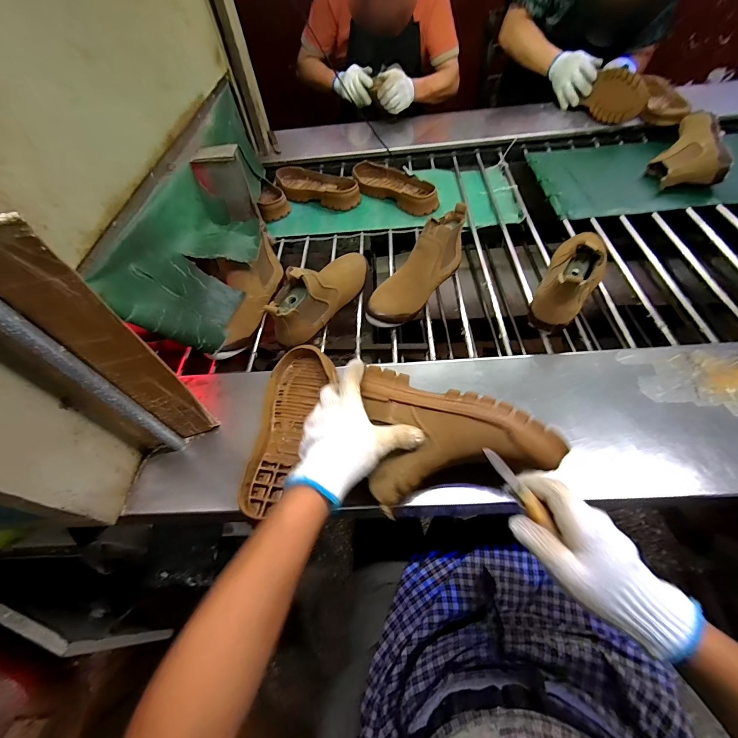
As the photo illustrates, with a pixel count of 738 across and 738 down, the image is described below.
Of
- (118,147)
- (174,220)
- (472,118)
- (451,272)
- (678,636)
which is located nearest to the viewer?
(678,636)

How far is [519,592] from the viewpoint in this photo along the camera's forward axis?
20.53 inches

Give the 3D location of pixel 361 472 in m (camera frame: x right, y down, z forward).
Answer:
(-0.008, 0.111, 0.370)

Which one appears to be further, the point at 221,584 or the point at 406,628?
the point at 406,628

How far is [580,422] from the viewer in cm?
50.4

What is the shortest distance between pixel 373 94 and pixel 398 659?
57.99 inches

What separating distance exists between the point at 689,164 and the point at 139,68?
3.824 ft

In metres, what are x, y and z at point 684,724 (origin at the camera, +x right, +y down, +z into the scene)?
(0.345, 0.389, 0.376)

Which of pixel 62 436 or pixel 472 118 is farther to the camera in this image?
pixel 472 118

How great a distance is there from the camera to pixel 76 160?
1.469 feet

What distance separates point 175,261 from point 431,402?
505mm

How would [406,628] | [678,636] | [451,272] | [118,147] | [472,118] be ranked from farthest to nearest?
[472,118] > [451,272] > [118,147] > [406,628] > [678,636]

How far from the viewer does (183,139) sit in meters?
0.698

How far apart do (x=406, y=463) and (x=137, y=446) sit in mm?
413

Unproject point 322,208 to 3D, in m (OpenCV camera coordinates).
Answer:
(-0.130, -0.449, 0.958)

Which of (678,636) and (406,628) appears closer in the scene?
(678,636)

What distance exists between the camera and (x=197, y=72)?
2.468ft

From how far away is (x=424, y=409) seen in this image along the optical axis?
0.432 metres

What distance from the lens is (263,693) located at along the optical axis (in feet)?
2.749

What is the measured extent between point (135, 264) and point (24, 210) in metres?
0.161

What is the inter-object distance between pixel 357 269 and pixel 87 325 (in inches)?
18.59

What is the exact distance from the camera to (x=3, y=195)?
0.355 m

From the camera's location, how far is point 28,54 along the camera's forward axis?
403mm
